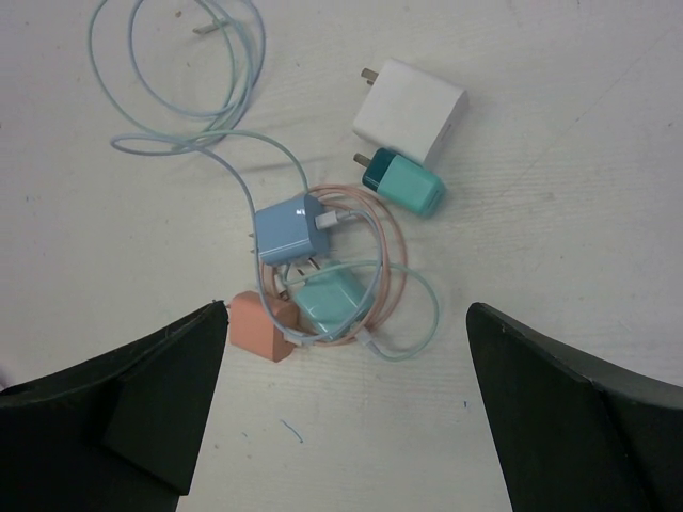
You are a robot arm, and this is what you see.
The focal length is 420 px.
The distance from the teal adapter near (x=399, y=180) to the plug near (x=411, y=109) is 46 mm.
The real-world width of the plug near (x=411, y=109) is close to 57 mm.
